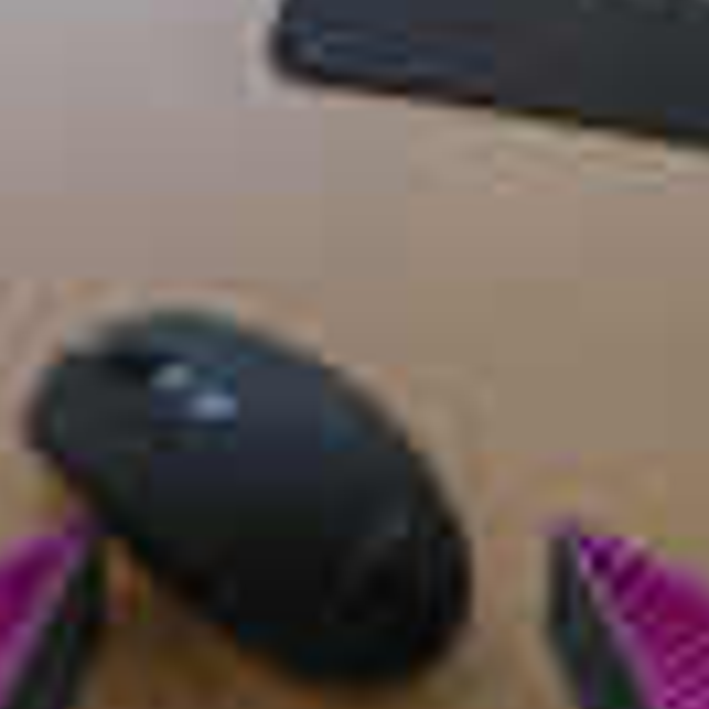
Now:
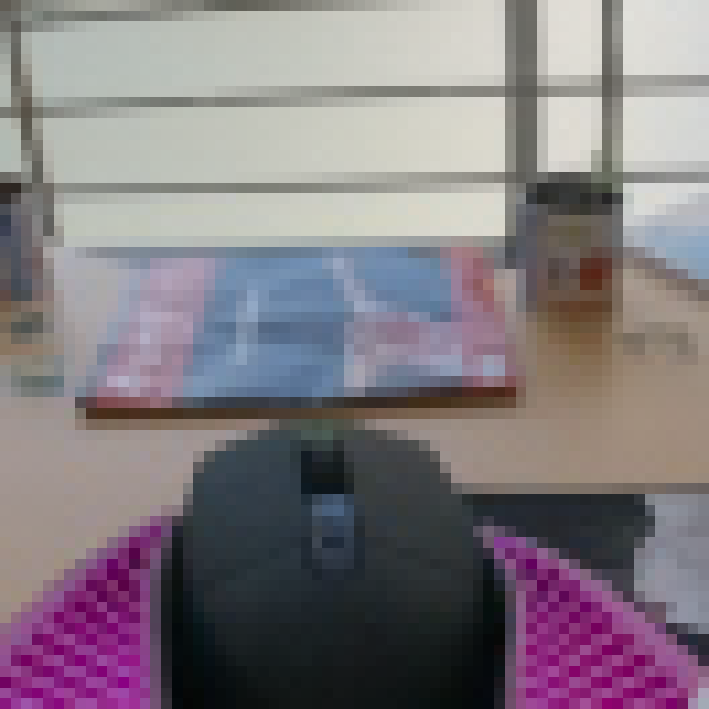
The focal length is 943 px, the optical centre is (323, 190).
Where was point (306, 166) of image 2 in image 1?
out of view
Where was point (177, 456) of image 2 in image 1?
out of view
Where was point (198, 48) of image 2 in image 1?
out of view
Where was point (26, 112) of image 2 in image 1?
out of view
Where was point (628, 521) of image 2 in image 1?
out of view
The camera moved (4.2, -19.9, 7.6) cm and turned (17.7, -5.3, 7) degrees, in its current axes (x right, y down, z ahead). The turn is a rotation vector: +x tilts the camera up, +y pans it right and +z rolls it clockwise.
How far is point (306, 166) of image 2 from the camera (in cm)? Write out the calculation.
In image 1: out of view, so can't triangulate
Depth by eye ≈ 212.2 cm
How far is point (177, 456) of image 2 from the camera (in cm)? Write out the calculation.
In image 1: out of view, so can't triangulate
Depth by eye ≈ 53.6 cm
